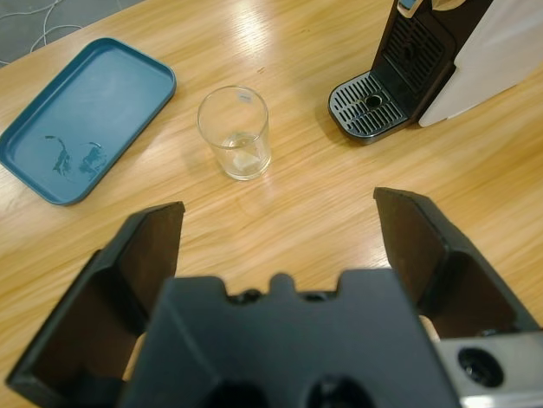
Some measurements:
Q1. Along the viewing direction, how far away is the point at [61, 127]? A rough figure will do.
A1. About 37 centimetres.

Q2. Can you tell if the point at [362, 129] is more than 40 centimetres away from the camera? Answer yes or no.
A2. No.

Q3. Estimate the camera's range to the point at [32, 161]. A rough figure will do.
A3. About 36 centimetres.

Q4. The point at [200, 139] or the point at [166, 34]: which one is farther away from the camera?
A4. The point at [166, 34].

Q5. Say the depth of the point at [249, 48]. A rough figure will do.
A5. About 40 centimetres.

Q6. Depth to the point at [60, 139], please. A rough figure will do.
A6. About 37 centimetres.

